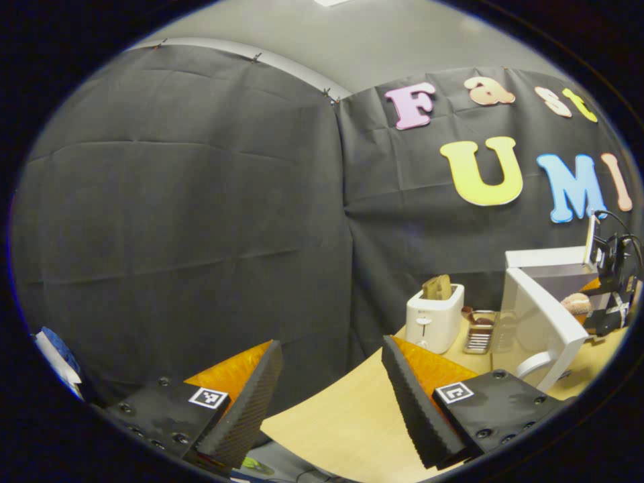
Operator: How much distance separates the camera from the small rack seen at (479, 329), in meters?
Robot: 0.405 m
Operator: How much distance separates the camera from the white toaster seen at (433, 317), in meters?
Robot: 0.456 m
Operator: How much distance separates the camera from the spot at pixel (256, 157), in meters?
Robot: 0.720 m
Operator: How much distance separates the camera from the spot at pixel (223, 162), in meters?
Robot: 0.629 m
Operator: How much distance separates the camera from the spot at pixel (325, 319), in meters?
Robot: 0.848 m
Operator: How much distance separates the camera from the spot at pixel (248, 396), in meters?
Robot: 0.066 m
